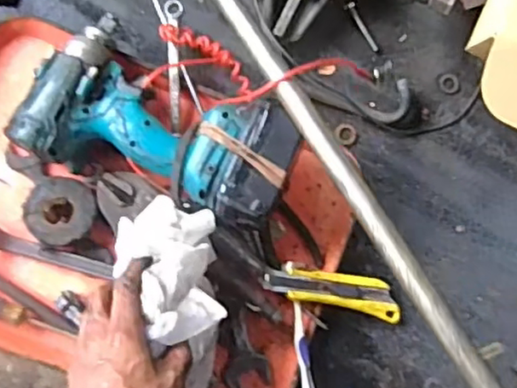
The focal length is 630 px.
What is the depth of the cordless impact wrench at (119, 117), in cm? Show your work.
Opposite edges: (34, 76), (273, 205)
True span across the view ≈ 24.5 cm
Apparent span = √((273 − 34)² + (205 − 76)²) = 272 px
Depth = focal length × true span ÷ apparent span = 630 × 24.5 ÷ 272 = 56.7 cm
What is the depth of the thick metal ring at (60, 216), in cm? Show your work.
Opposite edges: (22, 211), (97, 211)
True span across the view ≈ 7.1 cm
Apparent span = 97 − 22 = 75 px
Depth = focal length × true span ÷ apparent span = 630 × 7.1 ÷ 75 = 59.6 cm
